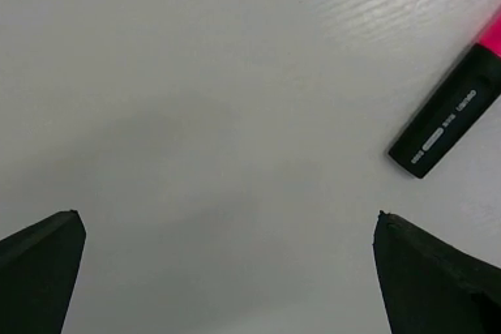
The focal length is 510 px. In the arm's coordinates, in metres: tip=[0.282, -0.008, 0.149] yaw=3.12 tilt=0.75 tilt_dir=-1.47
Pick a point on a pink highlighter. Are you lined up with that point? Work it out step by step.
Pink highlighter: pixel (471, 86)
Going straight down, the gripper lands at: (259, 162)
Offset right in the image ≈ 0.109 m
Offset up in the image ≈ 0.041 m
Image right, in the arm's axes = (cos(yaw), sin(yaw)) = (cos(3.12), sin(3.12)) = (-1.000, 0.022)
Image up, in the arm's axes = (-sin(yaw), cos(yaw)) = (-0.022, -1.000)
Move = offset right × image right + offset up × image up = 0.109 × (-1.000, 0.022) + 0.041 × (-0.022, -1.000) = (-0.110, -0.039) m
Goal = tip + move = (0.282, -0.008) + (-0.110, -0.039) = (0.172, -0.047) m
Length of the move = √((-0.110)² + (-0.039)²) = 0.117 m
Lined up (within 0.02 m)? 0.117 ≥ 0.02, so no
